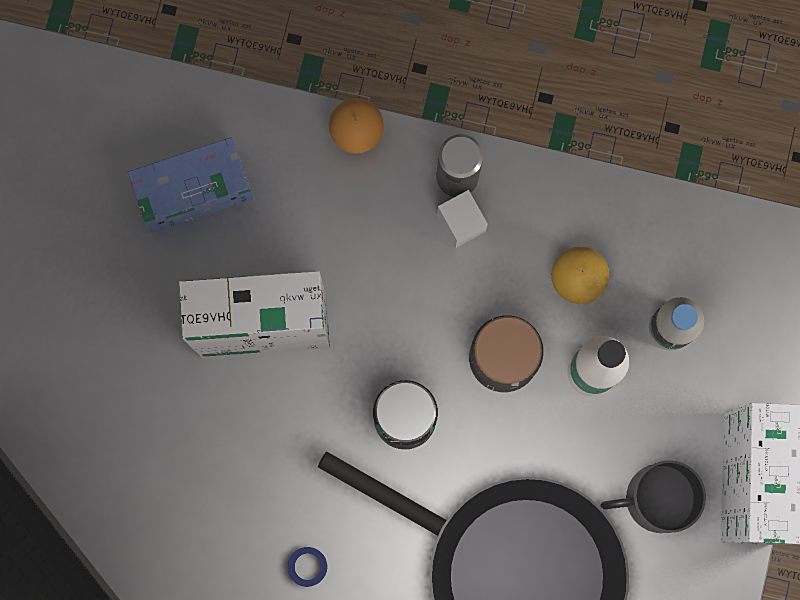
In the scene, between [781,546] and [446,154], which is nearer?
[446,154]

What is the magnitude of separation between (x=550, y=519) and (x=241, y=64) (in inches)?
47.80

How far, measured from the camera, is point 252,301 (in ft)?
7.039

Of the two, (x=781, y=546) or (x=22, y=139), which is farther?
(x=781, y=546)

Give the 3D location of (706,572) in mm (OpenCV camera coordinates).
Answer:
(375, 333, 2320)

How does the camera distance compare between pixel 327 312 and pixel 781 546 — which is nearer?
pixel 327 312

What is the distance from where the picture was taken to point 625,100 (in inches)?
126.81

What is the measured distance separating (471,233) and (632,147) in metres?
0.959

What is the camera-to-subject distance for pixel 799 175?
3.204 m

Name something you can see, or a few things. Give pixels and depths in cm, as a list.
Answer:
- box [254, 314]: 214.3 cm
- block [462, 219]: 231.4 cm

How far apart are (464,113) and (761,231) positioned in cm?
93.9

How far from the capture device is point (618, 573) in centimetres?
228.8

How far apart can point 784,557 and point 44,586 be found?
134.4cm

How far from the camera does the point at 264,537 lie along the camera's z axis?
2.324 m

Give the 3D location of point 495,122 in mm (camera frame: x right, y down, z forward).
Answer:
(162, -301, 3216)

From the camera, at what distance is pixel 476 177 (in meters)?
2.298

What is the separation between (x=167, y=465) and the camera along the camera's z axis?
2336 millimetres

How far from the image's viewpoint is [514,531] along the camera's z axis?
2.322 metres
